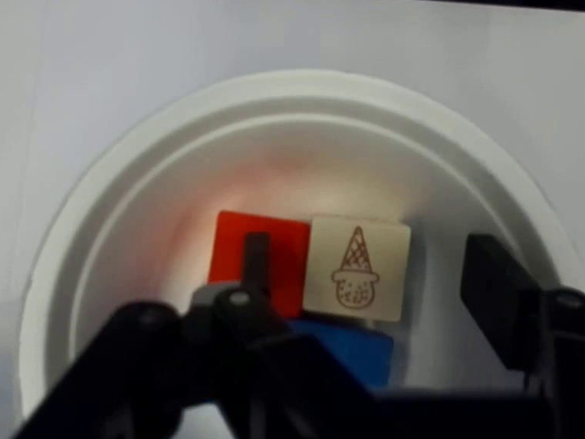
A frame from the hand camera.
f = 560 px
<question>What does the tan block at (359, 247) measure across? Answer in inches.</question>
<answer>1.3 in</answer>
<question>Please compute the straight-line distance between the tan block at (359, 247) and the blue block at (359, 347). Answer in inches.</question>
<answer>1.2 in</answer>
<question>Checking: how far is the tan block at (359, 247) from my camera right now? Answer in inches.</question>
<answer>7.2 in</answer>
